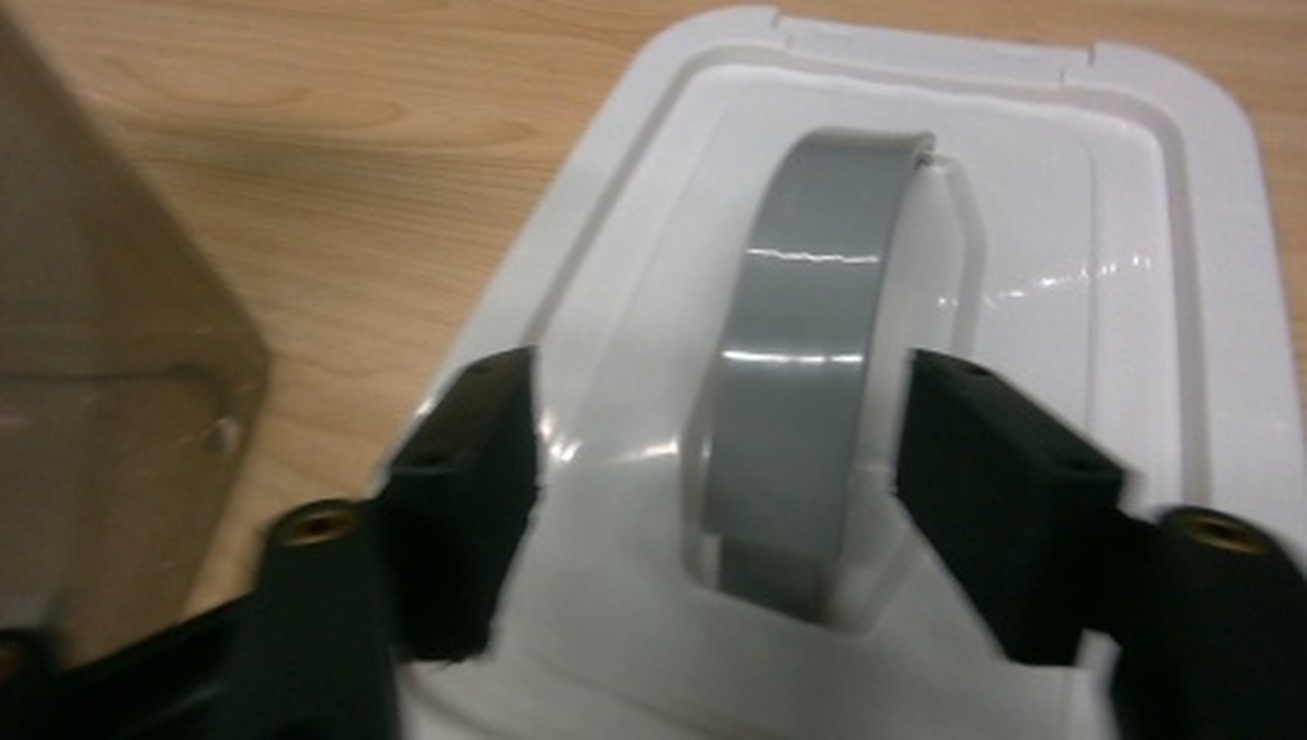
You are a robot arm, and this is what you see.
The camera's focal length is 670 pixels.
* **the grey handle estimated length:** 9.6 cm.
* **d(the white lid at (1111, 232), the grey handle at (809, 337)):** 10.7 cm.
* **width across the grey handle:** 2.7 cm.
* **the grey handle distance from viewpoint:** 12.0 cm.
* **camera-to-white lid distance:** 17.1 cm.
